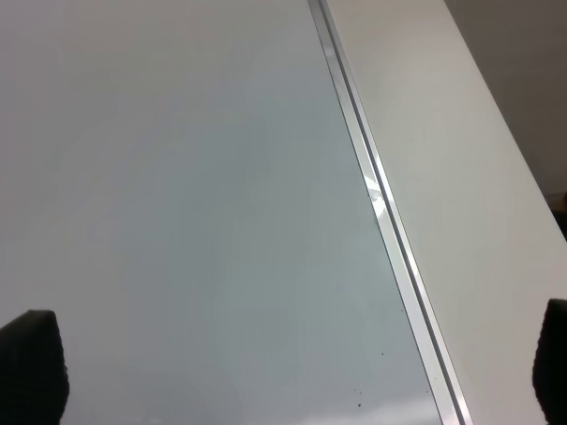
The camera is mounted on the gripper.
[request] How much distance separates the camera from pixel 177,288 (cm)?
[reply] 39.4
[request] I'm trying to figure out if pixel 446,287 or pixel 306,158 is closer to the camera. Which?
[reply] pixel 446,287
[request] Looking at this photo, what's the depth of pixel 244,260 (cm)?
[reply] 40.8
